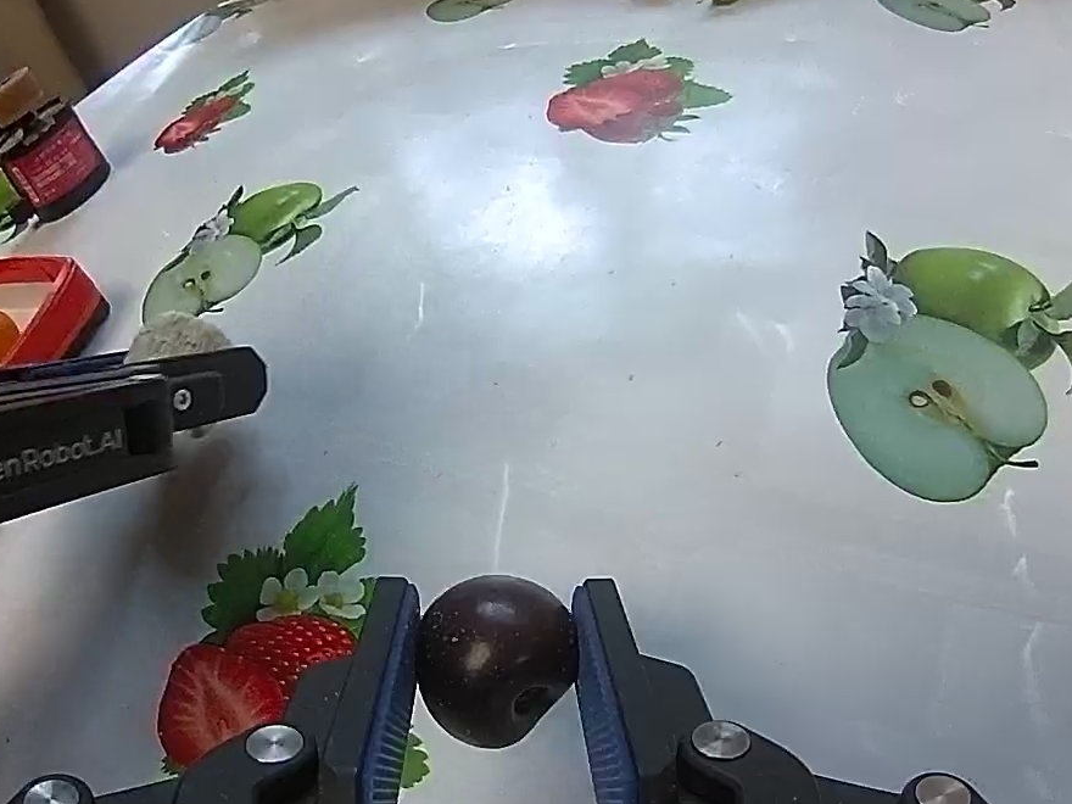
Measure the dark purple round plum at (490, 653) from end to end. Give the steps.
Physical span ≈ 2.6 cm
Edges: (434, 602), (549, 707)
Span in pixels = √((549 - 434)² + (707 - 602)²) = 156 px
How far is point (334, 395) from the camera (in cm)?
22.1
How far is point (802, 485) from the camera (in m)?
0.162
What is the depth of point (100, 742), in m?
0.166
